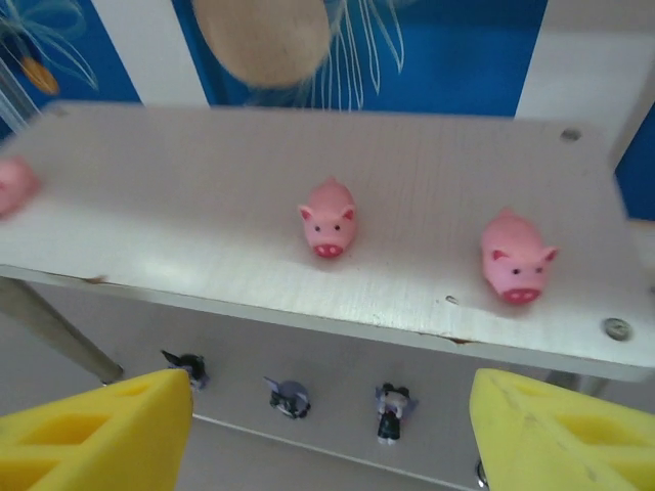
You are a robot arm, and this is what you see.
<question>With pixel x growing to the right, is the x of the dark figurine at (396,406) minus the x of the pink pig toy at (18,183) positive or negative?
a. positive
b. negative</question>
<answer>a</answer>
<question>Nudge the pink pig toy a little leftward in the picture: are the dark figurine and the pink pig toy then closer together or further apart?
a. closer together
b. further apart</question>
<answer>b</answer>
